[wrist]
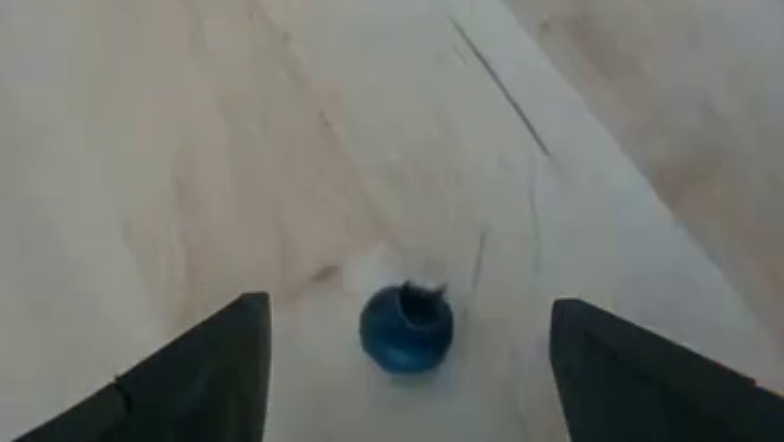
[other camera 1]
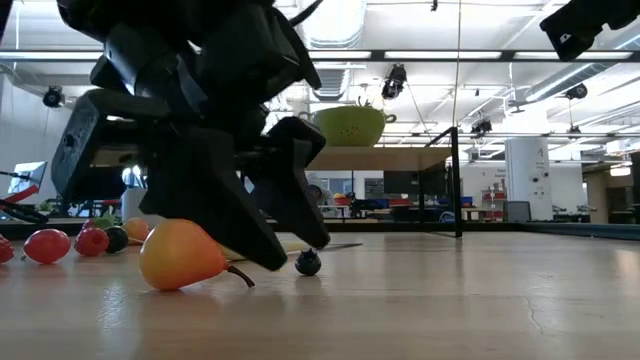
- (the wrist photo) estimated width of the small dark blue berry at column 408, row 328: 15 mm
